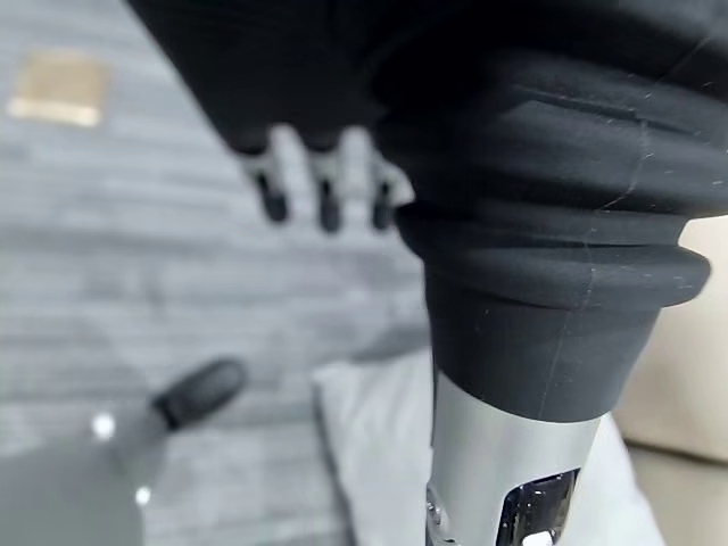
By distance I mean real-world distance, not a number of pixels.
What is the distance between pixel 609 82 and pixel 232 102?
3.23 inches

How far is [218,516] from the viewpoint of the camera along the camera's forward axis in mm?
493

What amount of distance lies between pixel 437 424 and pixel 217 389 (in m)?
0.505

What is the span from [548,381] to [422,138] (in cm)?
6.3

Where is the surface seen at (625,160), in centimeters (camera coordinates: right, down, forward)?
(4.5, -2.4, 6.4)

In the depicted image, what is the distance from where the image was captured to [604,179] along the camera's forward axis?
0.064 m

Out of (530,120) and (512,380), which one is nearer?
(530,120)

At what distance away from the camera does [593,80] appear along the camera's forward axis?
60 mm

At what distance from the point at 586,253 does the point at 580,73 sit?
0.107ft

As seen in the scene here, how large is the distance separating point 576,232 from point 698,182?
2.4 centimetres

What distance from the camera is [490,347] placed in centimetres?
8.6

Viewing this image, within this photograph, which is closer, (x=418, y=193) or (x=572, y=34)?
(x=572, y=34)

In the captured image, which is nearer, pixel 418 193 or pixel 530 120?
pixel 530 120

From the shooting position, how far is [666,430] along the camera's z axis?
1.283 feet

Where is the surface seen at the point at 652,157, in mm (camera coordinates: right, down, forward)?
(51, -25, 65)

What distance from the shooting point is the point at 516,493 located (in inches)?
3.81

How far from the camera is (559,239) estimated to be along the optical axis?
7.2 cm

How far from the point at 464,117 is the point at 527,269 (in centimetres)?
3.1

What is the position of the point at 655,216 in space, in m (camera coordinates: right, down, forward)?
(0.058, -0.016, 0.073)

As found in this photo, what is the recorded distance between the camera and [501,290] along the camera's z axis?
76 mm

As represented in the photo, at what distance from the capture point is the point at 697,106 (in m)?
0.064
